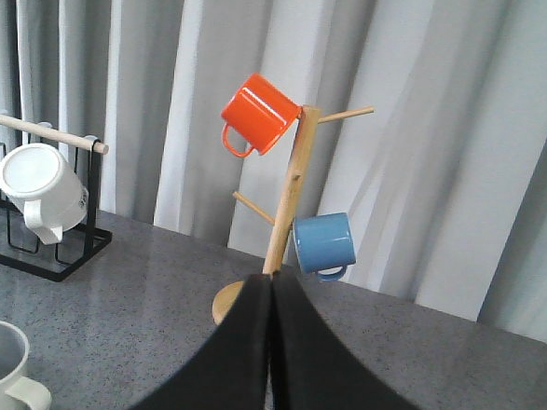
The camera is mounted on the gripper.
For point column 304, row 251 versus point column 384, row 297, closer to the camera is point column 304, row 251.
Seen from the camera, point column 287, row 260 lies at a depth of 77.2 centimetres.
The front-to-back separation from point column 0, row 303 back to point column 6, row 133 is 20.0 centimetres.
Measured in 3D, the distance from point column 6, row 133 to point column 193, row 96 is 32.3 centimetres.
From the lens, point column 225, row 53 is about 67.6 centimetres away.
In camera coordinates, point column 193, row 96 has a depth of 67.8 centimetres.
